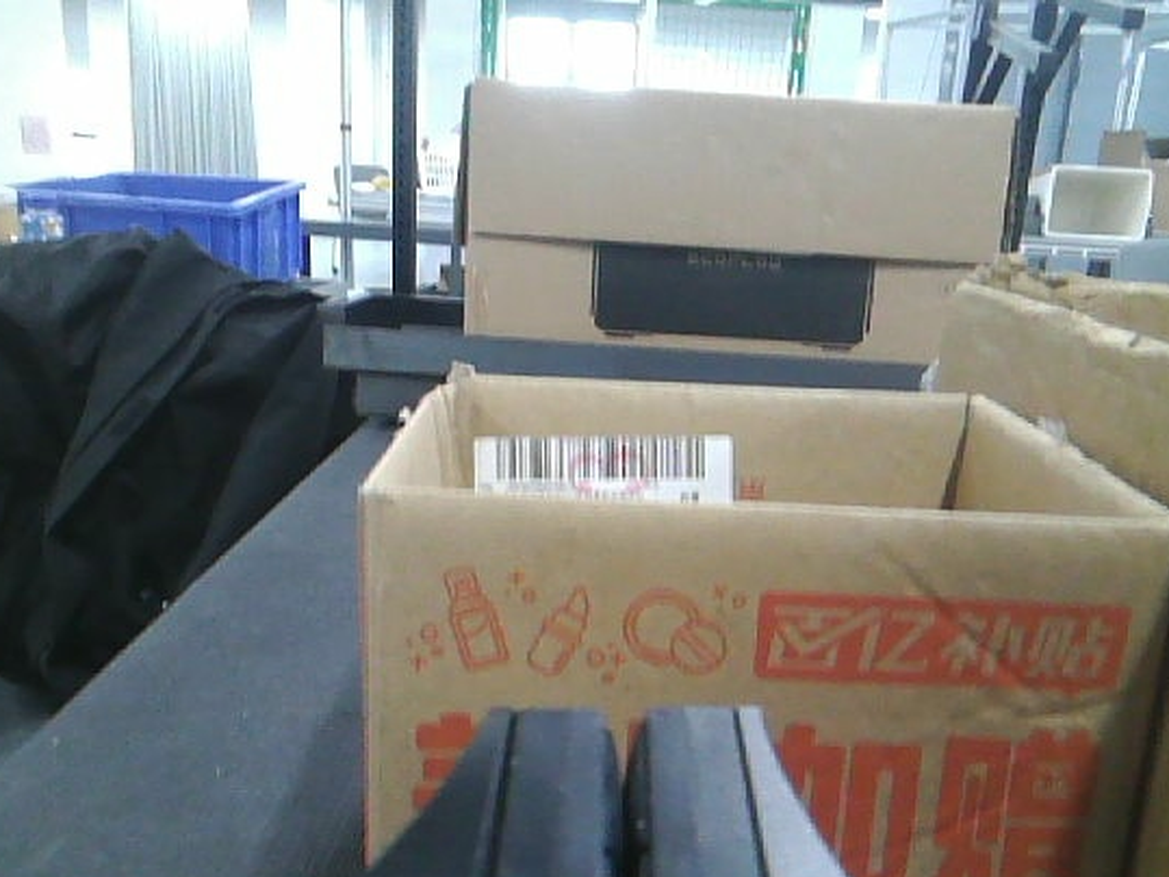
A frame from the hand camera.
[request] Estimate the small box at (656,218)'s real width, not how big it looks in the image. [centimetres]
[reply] 21.0
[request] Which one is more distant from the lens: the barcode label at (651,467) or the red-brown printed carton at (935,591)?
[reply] barcode label
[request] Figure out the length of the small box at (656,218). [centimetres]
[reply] 45.3
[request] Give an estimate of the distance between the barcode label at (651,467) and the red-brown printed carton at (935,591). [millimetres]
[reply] 148
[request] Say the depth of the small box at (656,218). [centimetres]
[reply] 89.8
